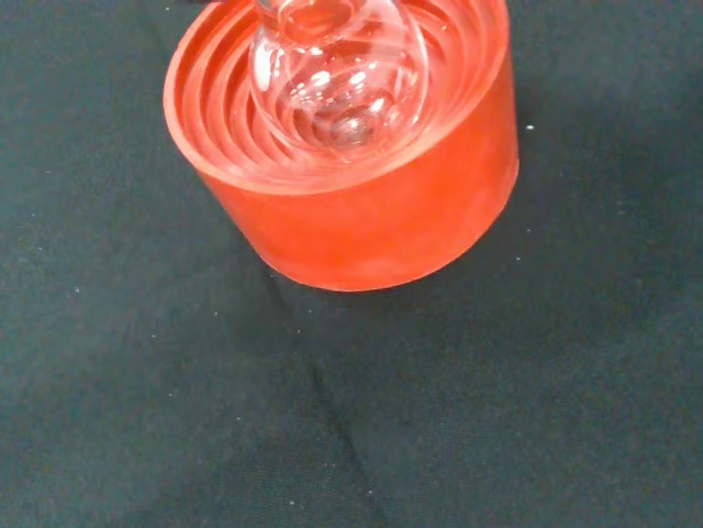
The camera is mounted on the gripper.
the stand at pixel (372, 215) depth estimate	166 millimeters
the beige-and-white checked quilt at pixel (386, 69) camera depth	can't see any beige-and-white checked quilt
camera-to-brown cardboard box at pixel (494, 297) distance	brown cardboard box not found
